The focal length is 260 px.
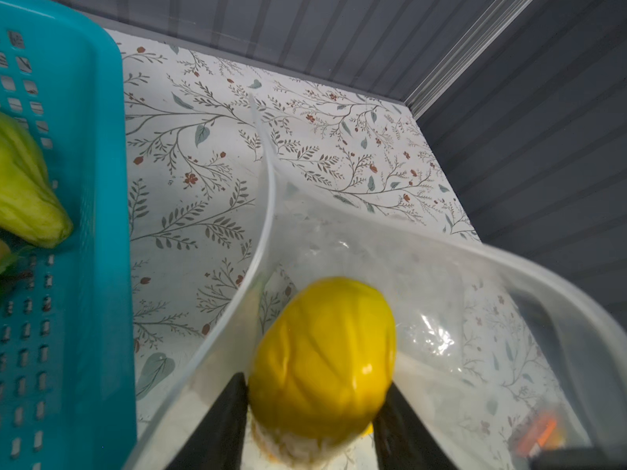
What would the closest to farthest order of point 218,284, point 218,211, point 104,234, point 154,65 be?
point 104,234 → point 218,284 → point 218,211 → point 154,65

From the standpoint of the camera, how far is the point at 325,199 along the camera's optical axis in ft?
1.13

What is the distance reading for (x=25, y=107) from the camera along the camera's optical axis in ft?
0.60

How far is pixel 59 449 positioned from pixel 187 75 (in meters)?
0.35

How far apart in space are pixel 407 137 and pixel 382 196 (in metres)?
0.20

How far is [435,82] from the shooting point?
2.005ft

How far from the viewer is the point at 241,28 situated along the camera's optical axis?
39.0cm

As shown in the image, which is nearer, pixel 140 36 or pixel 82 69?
pixel 82 69

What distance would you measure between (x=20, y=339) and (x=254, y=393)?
189mm

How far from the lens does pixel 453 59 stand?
1.881ft

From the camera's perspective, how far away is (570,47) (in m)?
0.45

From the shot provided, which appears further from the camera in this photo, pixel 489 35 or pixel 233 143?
pixel 489 35

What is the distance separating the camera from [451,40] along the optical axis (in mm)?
545

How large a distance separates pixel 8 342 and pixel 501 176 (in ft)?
2.31

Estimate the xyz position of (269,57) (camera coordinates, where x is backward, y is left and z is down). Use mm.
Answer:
(-446, 75, -281)

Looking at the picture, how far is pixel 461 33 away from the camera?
53.7 cm

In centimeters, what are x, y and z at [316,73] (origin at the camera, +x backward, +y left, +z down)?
(-50.4, -0.6, -28.8)
